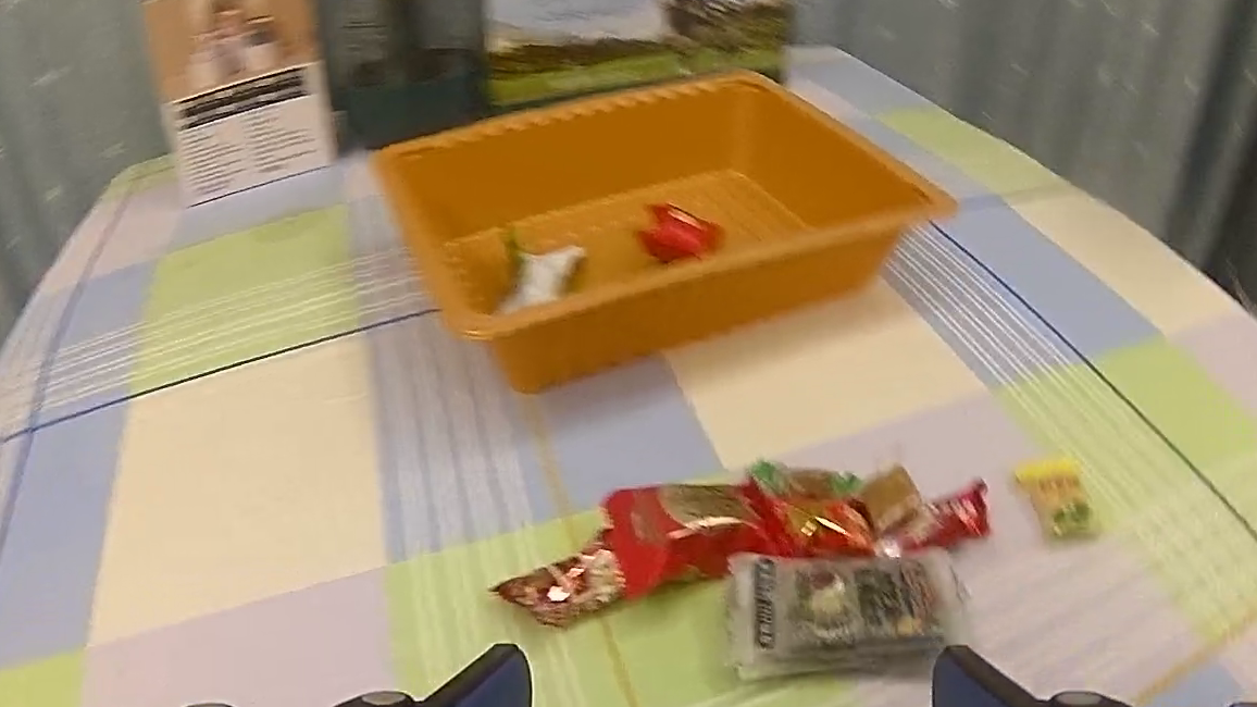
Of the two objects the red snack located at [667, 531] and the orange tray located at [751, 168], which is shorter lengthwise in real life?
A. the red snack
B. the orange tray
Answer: A. the red snack
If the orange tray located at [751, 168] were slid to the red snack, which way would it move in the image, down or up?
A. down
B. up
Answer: A. down
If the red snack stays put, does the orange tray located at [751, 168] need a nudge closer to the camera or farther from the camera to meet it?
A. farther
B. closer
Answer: B. closer
